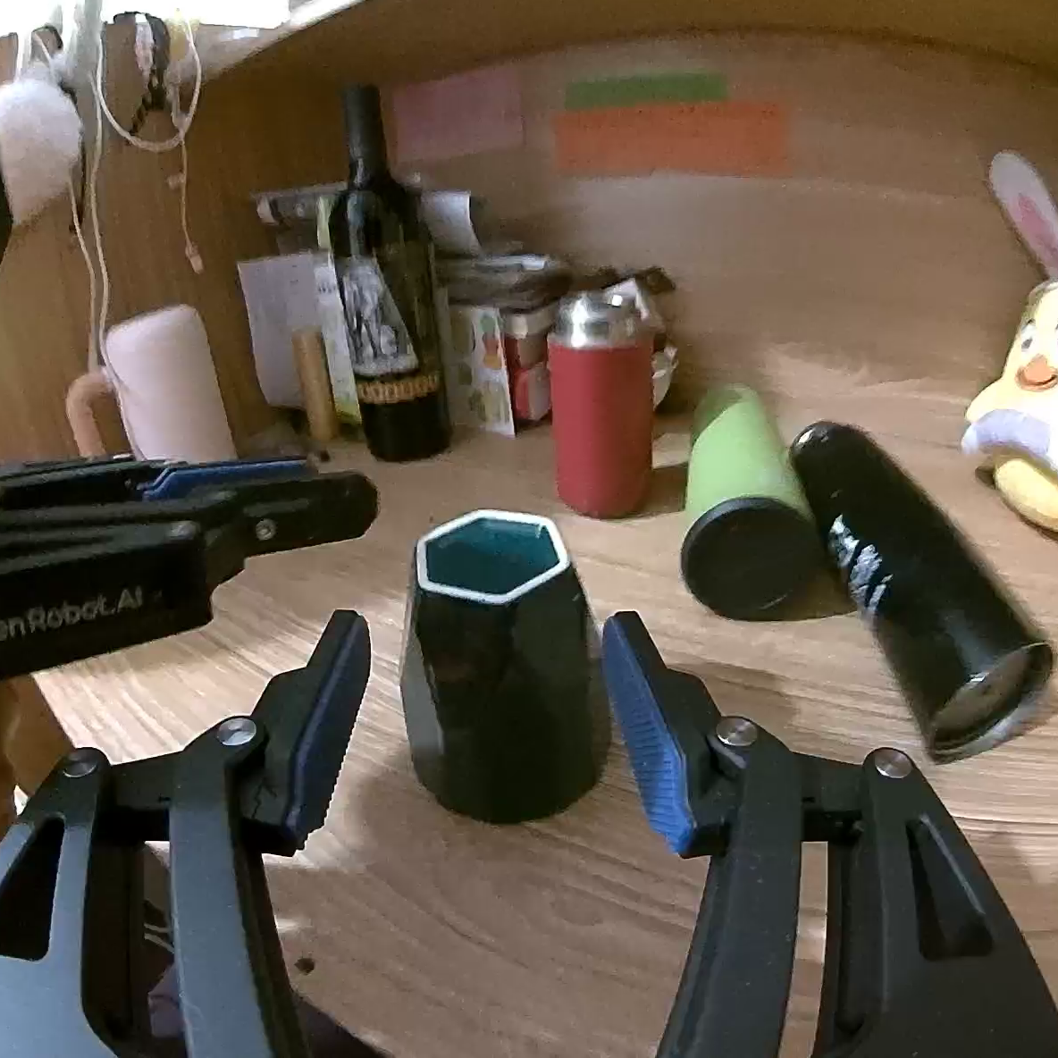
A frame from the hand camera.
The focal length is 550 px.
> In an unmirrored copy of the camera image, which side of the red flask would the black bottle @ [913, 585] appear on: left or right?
Right.
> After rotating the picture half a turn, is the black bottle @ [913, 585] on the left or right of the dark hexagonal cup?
Left.
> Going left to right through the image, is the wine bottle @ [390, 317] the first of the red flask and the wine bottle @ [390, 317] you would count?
Yes.
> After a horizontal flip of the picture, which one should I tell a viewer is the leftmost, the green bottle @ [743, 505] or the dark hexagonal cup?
The green bottle.
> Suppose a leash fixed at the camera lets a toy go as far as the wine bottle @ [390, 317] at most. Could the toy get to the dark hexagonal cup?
Yes.
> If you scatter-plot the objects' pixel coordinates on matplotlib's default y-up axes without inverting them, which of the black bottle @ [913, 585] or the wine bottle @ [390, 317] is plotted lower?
The wine bottle.
